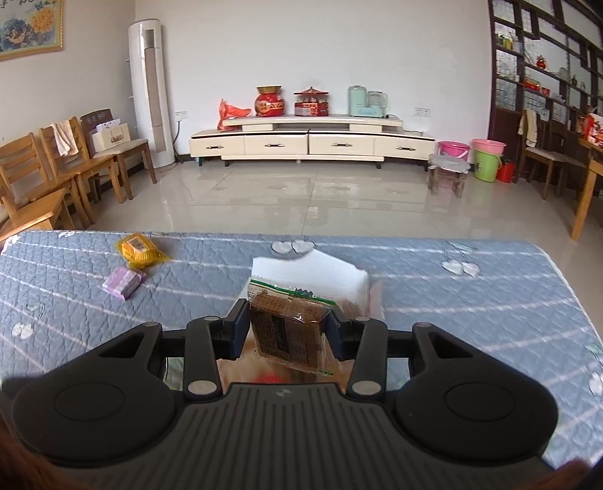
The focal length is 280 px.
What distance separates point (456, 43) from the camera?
1740mm

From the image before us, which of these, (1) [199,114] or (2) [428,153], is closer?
(2) [428,153]

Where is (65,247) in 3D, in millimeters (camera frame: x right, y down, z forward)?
(-497, 22, 482)

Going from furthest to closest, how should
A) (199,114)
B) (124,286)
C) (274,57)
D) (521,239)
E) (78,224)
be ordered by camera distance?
(199,114) → (274,57) → (78,224) → (521,239) → (124,286)

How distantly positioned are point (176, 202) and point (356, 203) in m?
1.226

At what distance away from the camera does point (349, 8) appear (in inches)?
69.72

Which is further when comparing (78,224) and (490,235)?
(78,224)

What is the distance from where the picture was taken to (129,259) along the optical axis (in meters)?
0.414

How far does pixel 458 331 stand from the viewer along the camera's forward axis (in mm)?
275

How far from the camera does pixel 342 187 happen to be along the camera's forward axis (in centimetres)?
196.6

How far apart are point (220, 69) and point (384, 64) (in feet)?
4.904

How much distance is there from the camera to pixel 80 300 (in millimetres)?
344

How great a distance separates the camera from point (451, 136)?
7.257 feet

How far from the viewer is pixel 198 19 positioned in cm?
194.8

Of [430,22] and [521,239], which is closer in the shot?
[521,239]

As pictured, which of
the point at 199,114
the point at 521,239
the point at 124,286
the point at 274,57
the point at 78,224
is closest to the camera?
the point at 124,286

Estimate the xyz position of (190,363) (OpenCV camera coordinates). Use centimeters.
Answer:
(-2.5, 3.3, 6.6)

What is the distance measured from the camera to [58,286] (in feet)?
1.217

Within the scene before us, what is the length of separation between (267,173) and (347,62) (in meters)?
1.231

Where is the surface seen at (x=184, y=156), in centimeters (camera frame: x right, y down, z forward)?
(-107.1, -85.6, 271.7)

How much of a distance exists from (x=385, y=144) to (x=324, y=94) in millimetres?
674

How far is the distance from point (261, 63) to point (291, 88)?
36.7 centimetres

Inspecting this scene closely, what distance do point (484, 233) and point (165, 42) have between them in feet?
10.302
